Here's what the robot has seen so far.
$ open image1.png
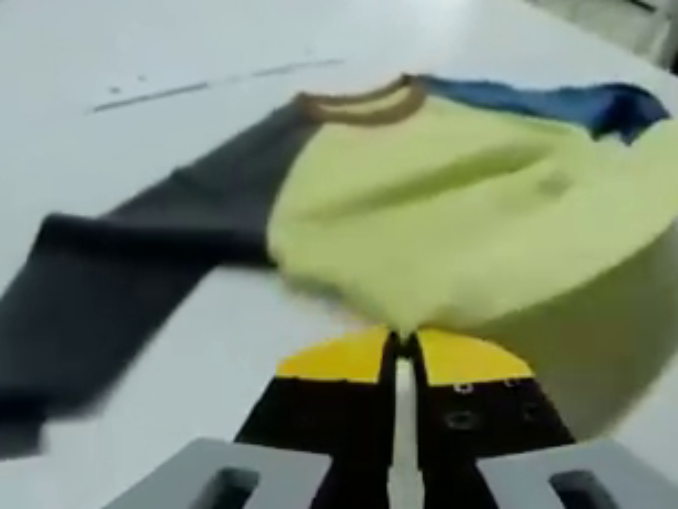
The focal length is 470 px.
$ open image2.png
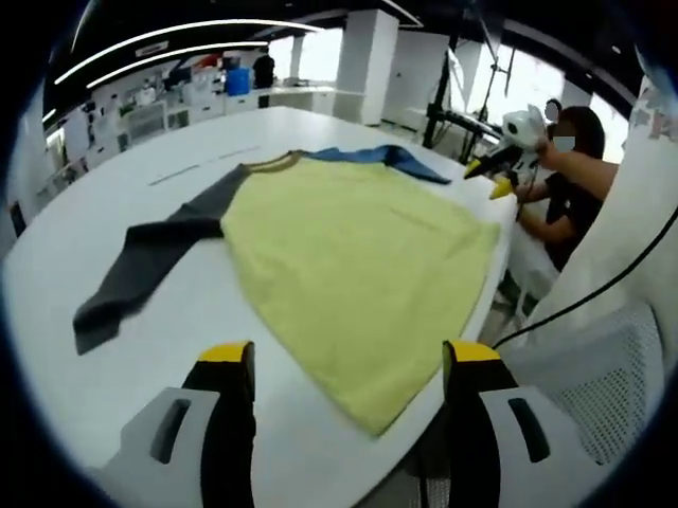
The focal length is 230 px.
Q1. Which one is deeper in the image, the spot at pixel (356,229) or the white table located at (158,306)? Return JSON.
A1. {"estimate": "spot at pixel (356,229)"}

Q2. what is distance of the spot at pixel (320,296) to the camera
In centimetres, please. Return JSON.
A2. {"estimate_cm": 20.4}

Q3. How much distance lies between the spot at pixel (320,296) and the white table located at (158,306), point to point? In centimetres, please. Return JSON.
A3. {"estimate_cm": 17.2}

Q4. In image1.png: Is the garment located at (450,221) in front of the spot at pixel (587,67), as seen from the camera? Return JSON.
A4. {"estimate": true}

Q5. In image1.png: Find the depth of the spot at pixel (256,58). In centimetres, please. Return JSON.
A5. {"estimate_cm": 49.3}

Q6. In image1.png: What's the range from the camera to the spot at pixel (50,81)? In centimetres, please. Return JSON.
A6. {"estimate_cm": 44.2}

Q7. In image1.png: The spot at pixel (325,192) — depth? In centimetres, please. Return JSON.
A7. {"estimate_cm": 33.1}

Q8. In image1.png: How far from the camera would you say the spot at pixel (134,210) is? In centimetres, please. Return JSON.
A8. {"estimate_cm": 31.5}

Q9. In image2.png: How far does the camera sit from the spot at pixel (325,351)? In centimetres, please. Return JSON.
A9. {"estimate_cm": 16.7}

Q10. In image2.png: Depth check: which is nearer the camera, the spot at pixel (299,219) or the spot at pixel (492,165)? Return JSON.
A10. {"estimate": "spot at pixel (299,219)"}

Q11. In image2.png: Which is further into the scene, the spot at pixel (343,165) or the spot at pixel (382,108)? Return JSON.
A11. {"estimate": "spot at pixel (382,108)"}

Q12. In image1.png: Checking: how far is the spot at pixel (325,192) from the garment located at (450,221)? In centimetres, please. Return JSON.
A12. {"estimate_cm": 8.9}

